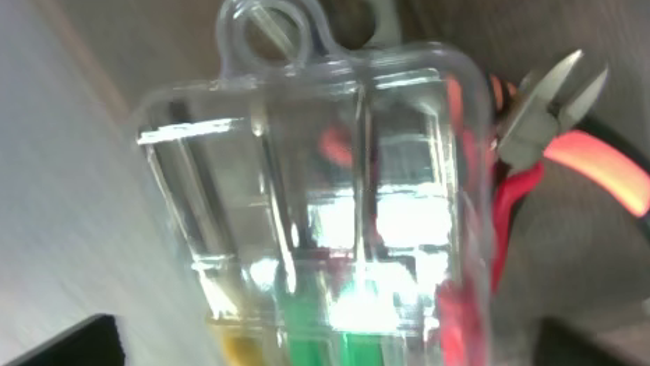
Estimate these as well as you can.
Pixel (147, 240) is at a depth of 17.3cm.
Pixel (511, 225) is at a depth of 15.3cm.
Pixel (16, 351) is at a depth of 21.1cm.
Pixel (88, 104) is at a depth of 15.0cm.
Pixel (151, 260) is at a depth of 17.7cm.
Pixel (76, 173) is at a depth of 16.3cm.
